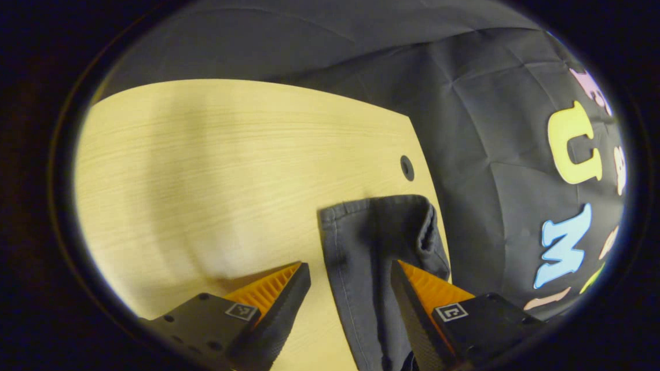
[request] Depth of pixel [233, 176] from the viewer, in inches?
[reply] 6.3 inches
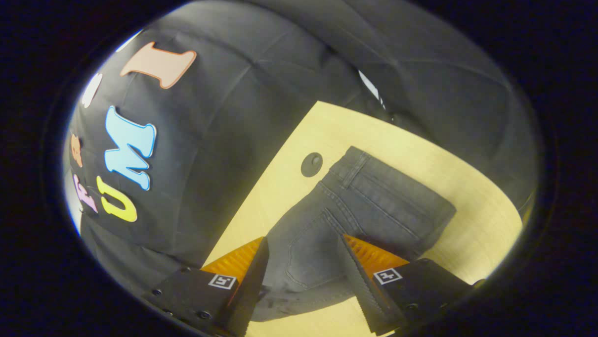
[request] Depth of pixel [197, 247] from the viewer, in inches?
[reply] 25.7 inches
